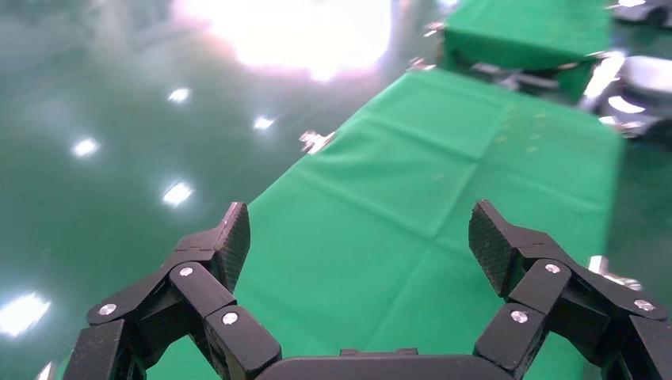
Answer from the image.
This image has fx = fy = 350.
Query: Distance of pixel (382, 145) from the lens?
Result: 30.3 in.
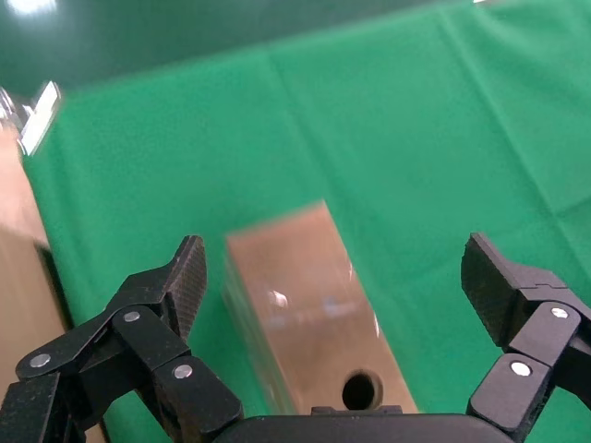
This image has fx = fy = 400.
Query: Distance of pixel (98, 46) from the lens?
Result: 16.5 in.
